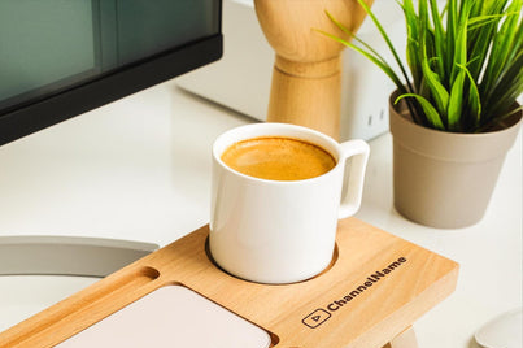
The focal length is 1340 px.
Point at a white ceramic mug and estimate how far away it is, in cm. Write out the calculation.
Pixel: (282, 209)
Edge pixels: (217, 262), (364, 142)
Size in pixels = √((364 - 217)² + (262 - 142)²) = 190 px
Actual size ≈ 8.7 cm
Distance from the camera = focal length · actual size / size in pixels = 1340 · 8.7 / 190 = 61.4 cm
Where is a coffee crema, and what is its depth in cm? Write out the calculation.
Pixel: (278, 159)
Edge pixels: (221, 156), (335, 161)
Size in pixels = √((335 - 221)² + (161 - 156)²) = 114 px
Actual size ≈ 5.4 cm
Distance from the camera = focal length · actual size / size in pixels = 1340 · 5.4 / 114 = 63.5 cm
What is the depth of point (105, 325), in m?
0.60
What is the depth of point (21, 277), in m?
0.72
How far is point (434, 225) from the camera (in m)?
0.79
